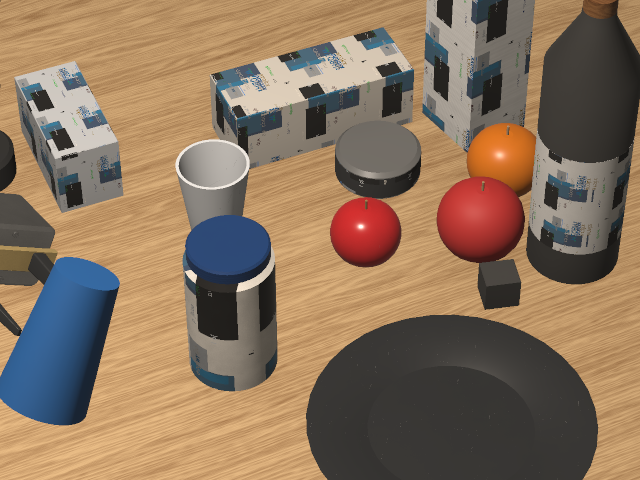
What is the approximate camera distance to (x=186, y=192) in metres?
1.96

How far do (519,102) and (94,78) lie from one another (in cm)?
44.7

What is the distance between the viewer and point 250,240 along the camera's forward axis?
1790 mm

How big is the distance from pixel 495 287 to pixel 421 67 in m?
0.36

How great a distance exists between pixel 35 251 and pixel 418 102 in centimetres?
66.7

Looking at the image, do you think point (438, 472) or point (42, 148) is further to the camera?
point (42, 148)

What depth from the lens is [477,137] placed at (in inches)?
79.77

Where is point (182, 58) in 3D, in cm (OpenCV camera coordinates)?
(-14.6, -19.2, 220.5)

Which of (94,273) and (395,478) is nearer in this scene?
(94,273)

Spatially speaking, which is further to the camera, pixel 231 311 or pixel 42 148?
pixel 42 148

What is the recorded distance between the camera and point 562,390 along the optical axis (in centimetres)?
185.4

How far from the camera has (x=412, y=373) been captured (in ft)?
6.17

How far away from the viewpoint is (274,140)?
2067 mm

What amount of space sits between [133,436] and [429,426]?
0.26m

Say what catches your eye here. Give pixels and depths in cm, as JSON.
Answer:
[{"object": "block", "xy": [499, 284], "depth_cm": 192.0}, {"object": "box", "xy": [69, 136], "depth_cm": 200.7}]

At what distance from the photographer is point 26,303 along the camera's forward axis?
1949mm

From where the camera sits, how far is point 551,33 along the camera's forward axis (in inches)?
87.90

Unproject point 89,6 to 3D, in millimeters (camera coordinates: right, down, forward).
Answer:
(-251, -254, 2269)
